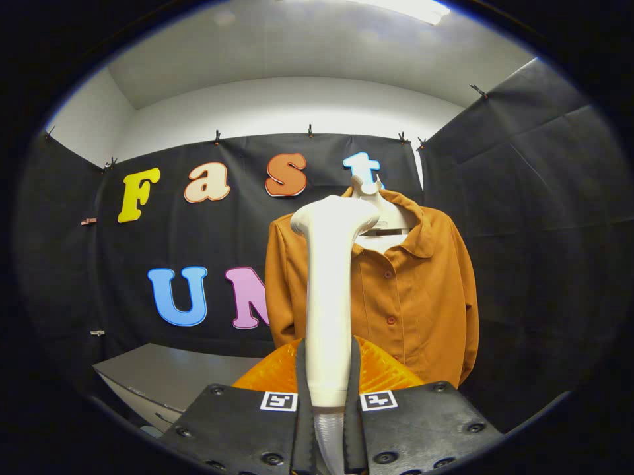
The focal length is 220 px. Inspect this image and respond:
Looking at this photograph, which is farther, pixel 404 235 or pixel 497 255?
pixel 497 255

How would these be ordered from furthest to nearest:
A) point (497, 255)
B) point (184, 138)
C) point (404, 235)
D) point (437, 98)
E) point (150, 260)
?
point (437, 98) → point (184, 138) → point (150, 260) → point (497, 255) → point (404, 235)

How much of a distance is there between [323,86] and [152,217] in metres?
1.49

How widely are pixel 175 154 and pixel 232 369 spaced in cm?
115.3

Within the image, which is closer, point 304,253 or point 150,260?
point 304,253

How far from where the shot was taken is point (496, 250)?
607 millimetres

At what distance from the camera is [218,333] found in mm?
802

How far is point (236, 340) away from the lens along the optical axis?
0.81 meters

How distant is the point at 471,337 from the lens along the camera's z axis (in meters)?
0.36

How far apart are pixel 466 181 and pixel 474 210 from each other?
0.17 m

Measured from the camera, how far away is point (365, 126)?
1176 millimetres

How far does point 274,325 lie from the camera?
0.35 m

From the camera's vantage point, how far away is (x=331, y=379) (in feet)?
0.29

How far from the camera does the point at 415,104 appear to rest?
53.02 inches

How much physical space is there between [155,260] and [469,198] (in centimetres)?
145.9

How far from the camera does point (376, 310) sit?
0.36m

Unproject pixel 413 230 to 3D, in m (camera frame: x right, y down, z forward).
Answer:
(0.184, -0.017, 0.384)

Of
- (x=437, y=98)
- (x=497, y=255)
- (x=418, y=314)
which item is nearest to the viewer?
(x=418, y=314)

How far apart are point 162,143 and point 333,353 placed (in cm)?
146.1

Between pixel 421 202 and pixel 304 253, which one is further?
pixel 421 202

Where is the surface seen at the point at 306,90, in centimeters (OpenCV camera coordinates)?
(-9.7, -119.5, 118.9)

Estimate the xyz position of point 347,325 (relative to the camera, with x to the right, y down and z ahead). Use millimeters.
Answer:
(17, 58, 113)

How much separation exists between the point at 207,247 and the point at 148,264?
1.105 ft
